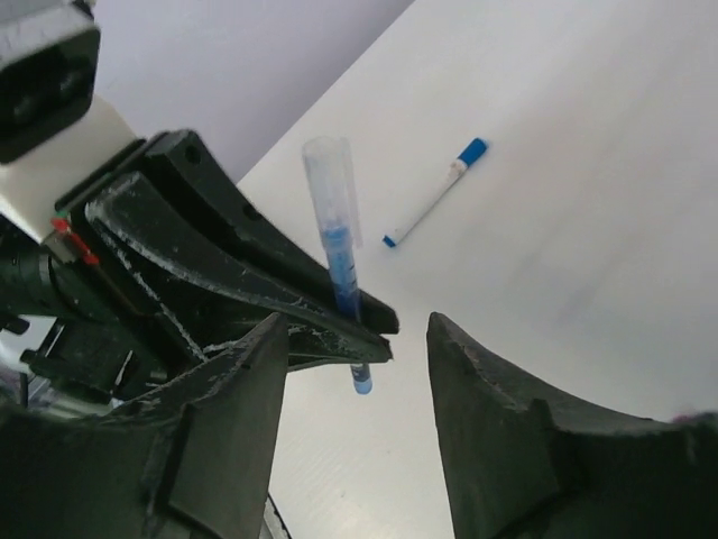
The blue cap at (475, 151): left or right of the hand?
Right.
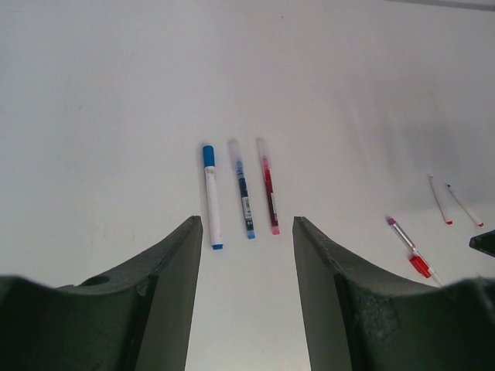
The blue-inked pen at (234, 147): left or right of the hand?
Left.
